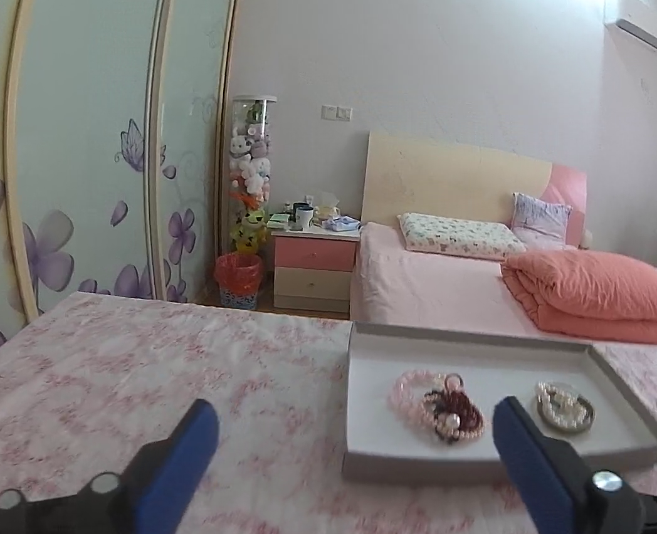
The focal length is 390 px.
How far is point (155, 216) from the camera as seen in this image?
1488 millimetres

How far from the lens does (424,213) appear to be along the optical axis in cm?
221.7

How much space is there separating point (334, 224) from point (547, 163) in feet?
4.639

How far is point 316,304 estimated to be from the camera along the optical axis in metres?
2.134

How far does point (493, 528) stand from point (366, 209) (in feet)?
6.837

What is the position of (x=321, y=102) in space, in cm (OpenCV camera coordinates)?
(-5.0, -97.1, 213.0)

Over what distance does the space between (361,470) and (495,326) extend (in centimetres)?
109.3

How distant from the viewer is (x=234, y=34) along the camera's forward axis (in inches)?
78.72

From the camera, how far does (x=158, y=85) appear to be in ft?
4.293

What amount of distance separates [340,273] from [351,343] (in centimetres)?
167.7

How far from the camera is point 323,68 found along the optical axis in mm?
2064

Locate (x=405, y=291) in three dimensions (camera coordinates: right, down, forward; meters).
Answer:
(0.284, 0.090, 1.410)

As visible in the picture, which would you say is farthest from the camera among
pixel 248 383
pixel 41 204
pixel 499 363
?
pixel 41 204

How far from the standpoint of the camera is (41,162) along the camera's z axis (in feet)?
2.611

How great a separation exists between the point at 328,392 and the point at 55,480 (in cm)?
27.2

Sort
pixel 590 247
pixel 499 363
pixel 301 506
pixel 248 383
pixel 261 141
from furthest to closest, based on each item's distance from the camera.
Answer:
pixel 590 247
pixel 261 141
pixel 499 363
pixel 248 383
pixel 301 506

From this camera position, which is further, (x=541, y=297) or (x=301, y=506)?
(x=541, y=297)

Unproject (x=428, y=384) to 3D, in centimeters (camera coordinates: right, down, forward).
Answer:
(10.4, 12.2, 38.0)

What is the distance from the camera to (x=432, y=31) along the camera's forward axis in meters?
1.955

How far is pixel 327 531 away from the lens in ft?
0.702

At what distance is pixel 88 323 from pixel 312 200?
1930 mm

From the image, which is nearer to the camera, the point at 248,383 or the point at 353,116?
the point at 248,383
